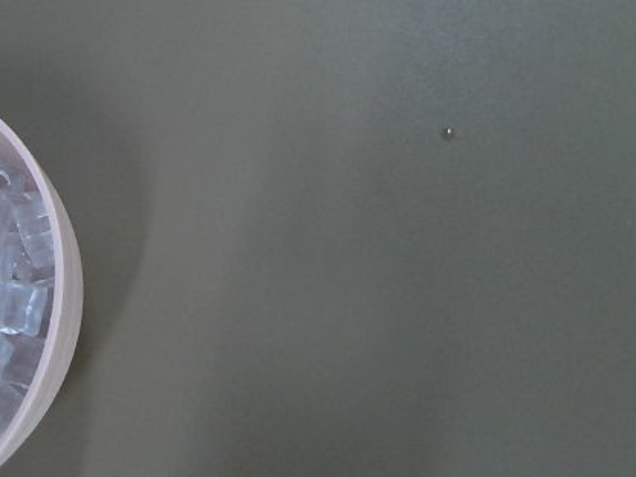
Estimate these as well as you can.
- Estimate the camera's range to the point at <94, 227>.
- The distance between the camera and the point at <94, 227> comes out to 381 millimeters.
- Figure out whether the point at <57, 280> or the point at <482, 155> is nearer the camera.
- The point at <482, 155> and the point at <57, 280> differ in depth, and the closer of them is the point at <57, 280>.
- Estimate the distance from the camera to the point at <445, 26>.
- The point at <445, 26> sits 386 millimeters from the camera.
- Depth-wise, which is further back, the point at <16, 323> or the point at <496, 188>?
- Measured from the camera, the farther of the point at <16, 323> and the point at <496, 188> is the point at <496, 188>.
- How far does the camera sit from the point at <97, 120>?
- The camera is separated from the point at <97, 120> by 393 millimeters.
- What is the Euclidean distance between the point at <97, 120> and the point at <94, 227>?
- distance from the point at <97, 120> to the point at <94, 227> is roughly 62 millimeters
